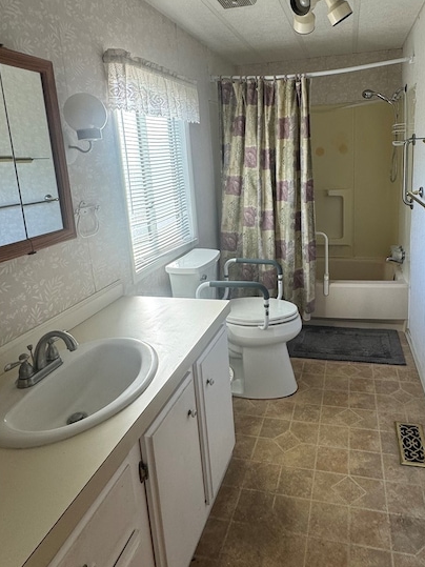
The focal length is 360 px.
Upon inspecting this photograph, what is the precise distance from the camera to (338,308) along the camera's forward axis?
120 inches

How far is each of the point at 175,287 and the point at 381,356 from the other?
157 cm

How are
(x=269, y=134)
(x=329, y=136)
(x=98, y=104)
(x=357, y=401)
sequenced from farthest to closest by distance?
1. (x=329, y=136)
2. (x=269, y=134)
3. (x=357, y=401)
4. (x=98, y=104)

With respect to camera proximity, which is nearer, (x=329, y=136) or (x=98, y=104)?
(x=98, y=104)

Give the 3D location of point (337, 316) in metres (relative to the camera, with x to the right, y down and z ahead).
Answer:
(1.08, 0.26, 3.06)

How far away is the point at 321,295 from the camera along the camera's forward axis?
3.07m

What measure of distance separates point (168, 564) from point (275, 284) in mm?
1923

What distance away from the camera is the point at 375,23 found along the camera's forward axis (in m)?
2.10

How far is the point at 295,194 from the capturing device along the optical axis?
272cm

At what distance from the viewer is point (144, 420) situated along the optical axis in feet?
3.51

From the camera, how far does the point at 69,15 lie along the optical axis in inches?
54.0

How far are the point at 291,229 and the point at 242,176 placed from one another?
0.58 meters

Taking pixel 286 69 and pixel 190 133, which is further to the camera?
pixel 286 69

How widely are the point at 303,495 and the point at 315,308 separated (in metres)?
1.63

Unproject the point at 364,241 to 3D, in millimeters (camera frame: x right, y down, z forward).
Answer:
(1576, -444, 3547)

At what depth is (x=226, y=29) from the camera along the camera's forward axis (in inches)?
88.5

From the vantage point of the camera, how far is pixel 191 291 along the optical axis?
2214mm

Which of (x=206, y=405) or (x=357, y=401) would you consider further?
(x=357, y=401)

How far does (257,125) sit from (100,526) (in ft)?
8.16

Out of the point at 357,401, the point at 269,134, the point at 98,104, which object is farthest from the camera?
the point at 269,134

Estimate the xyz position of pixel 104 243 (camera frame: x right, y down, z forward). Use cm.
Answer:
(-47, -20, 170)

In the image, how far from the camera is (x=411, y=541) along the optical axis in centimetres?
147

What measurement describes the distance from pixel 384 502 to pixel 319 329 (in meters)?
1.54
